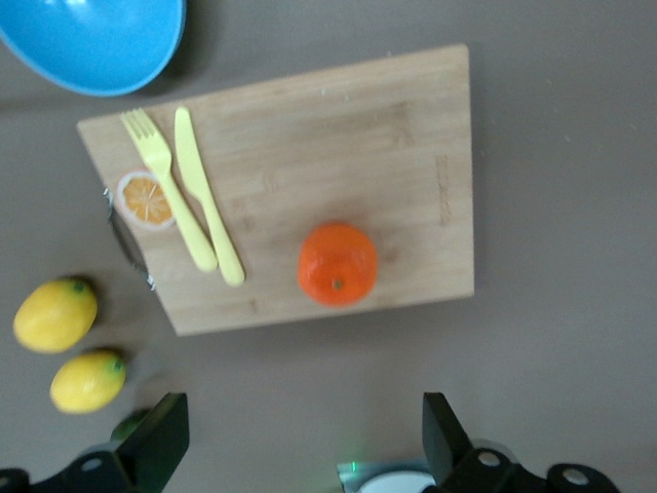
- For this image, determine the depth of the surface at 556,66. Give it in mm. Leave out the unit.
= 318
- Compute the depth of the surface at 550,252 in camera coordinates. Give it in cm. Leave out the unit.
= 40.0
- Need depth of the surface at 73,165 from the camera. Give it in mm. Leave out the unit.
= 365
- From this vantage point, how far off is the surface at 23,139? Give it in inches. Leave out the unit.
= 13.9
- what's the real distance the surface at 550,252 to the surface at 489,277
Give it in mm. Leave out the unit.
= 65
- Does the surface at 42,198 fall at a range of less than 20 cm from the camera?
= No
